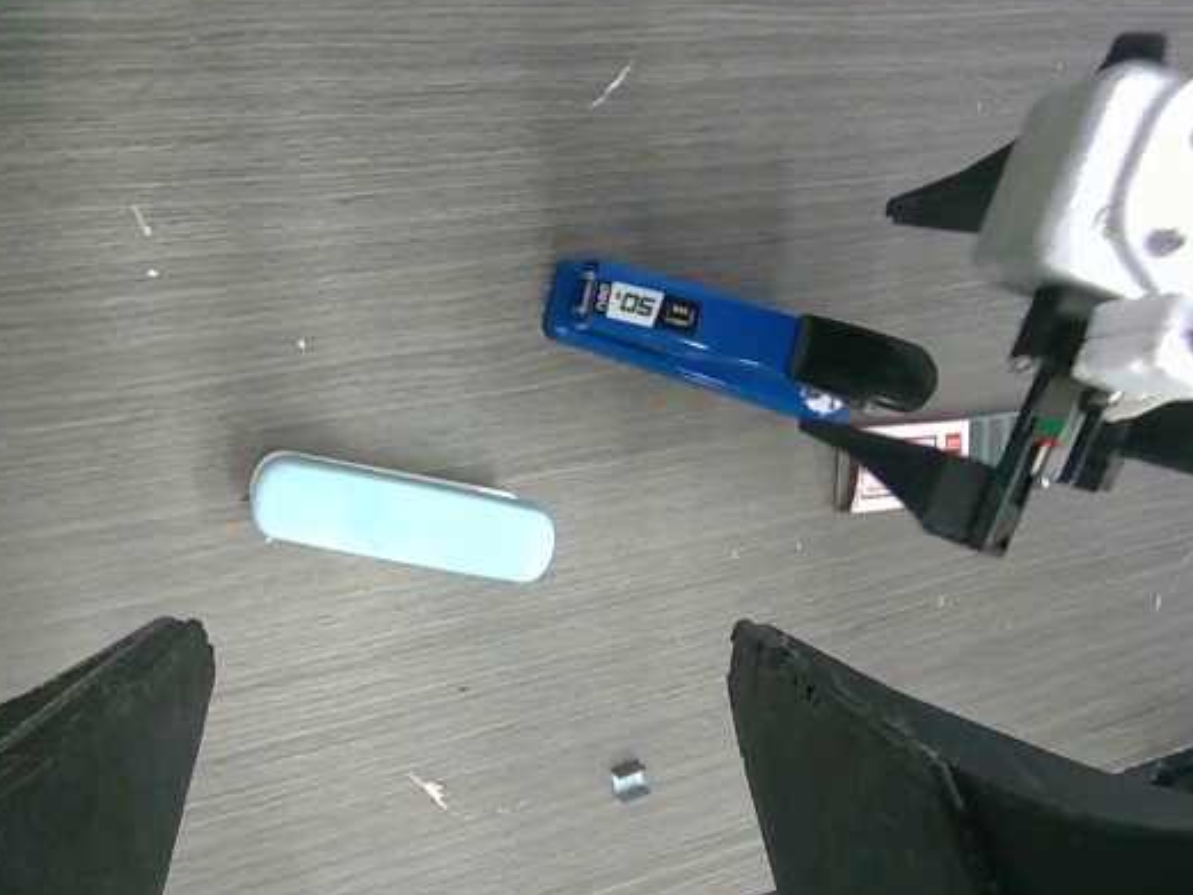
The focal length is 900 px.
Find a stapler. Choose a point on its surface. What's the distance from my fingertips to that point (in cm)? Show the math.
Where the fingertips would meet: at (465, 635), depth ≈ 14.9 cm
Stapler: at (701, 337), depth ≈ 33.2 cm
Forward = object depth − fingertip depth = 33.2 − 14.9 = 18.3 cm
Right of the fingertips ≈ 8.3 cm
Down from the fingertips ≈ -8.7 cm
Total distance = √(forward² + right² + down²) = √(18.3² + 8.3² + (-8.7)²) = 21.9 cm
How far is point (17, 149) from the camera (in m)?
0.290
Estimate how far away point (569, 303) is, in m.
0.345
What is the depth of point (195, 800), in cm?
34.2
